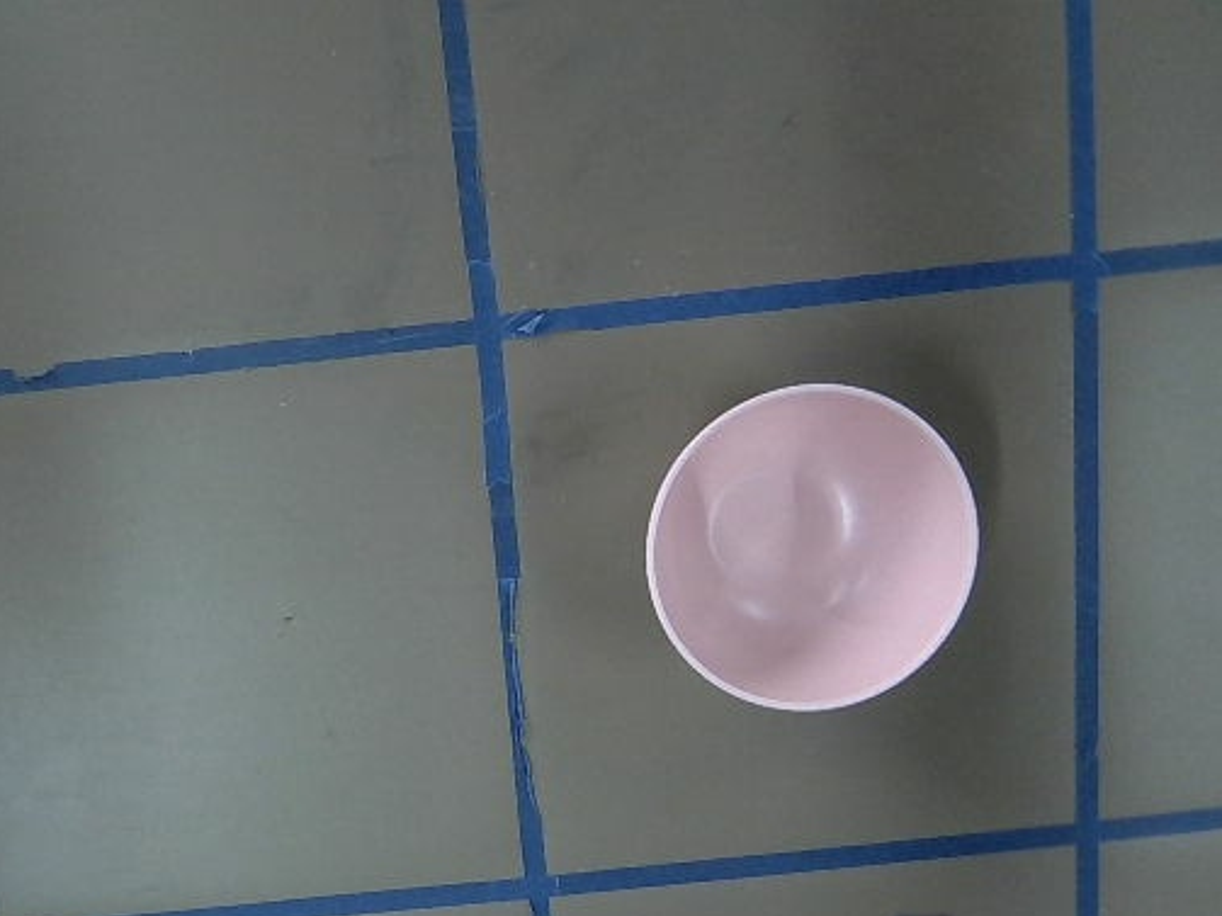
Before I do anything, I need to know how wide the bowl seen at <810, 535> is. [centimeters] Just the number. 11.6
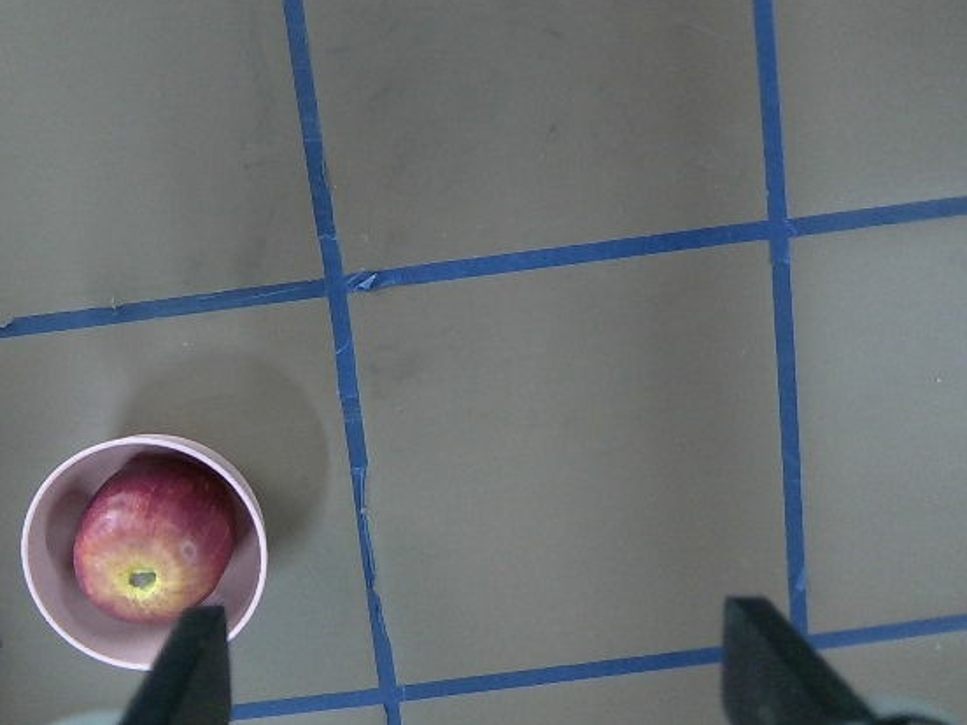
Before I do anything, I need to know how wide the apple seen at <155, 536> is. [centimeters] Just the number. 7.1
